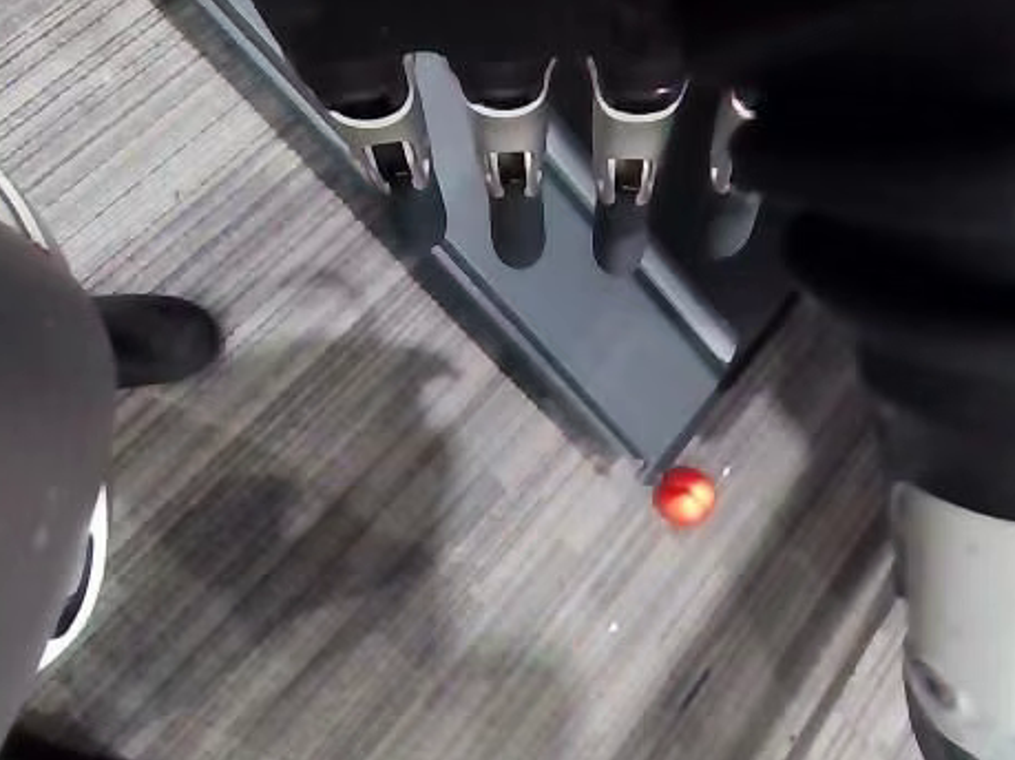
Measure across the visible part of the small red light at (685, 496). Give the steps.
Physical size ≈ 6.4 cm
Edge pixels: (669, 521), (702, 471)
Apparent size = √((702 - 669)² + (521 - 471)²) = 60 px
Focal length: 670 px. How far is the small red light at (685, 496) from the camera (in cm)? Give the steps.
Distance = focal length × physical size / apparent size = 670 × 6.4 / 60 = 71.5 cm
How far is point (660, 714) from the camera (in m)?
0.758
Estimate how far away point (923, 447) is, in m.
0.080
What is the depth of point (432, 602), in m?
0.639
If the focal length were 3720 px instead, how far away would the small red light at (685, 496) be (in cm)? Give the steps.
Distance = focal length × physical size / apparent size = 3720 × 6.4 / 60 = 396.8 cm
